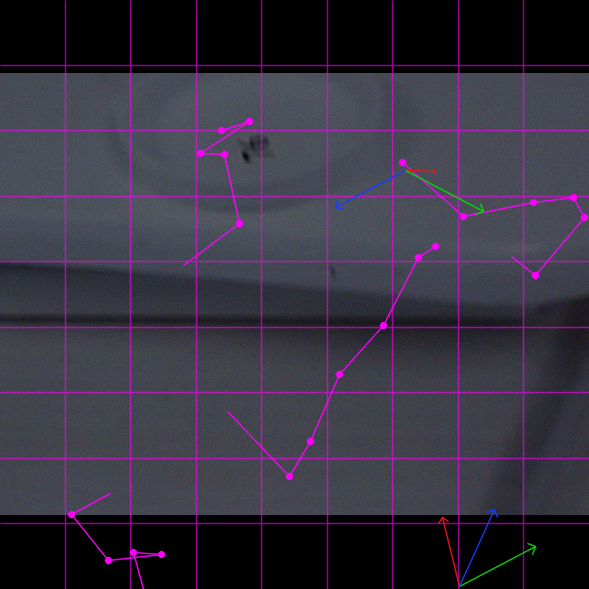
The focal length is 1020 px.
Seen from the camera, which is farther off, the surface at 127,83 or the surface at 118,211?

the surface at 127,83

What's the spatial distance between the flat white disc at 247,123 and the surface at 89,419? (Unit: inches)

3.5 in

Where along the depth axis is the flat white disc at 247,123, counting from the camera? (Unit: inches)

10.7 in

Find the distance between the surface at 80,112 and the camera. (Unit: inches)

11.0 in

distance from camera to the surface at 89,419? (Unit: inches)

10.7 in

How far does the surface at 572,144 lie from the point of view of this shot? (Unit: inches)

10.5 in

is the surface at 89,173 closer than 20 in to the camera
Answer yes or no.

yes

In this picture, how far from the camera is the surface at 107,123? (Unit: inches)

10.9 in

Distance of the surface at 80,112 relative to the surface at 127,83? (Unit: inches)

0.7 in

